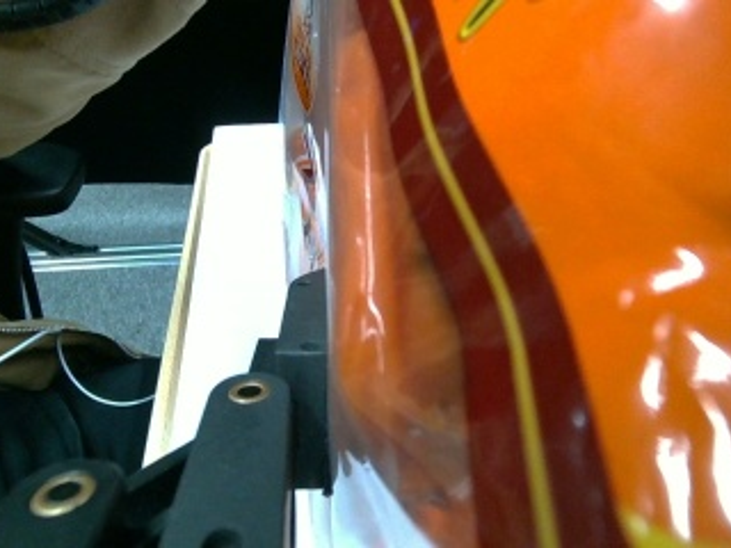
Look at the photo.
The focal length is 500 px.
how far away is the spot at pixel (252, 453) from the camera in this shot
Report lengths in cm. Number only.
6.6
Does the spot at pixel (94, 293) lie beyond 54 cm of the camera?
Yes.
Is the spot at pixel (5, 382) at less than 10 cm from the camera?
No.
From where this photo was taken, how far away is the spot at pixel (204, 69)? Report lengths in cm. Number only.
122.6
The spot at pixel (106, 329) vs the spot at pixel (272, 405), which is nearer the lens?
spot at pixel (272, 405)
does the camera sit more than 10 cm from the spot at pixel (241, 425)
No.
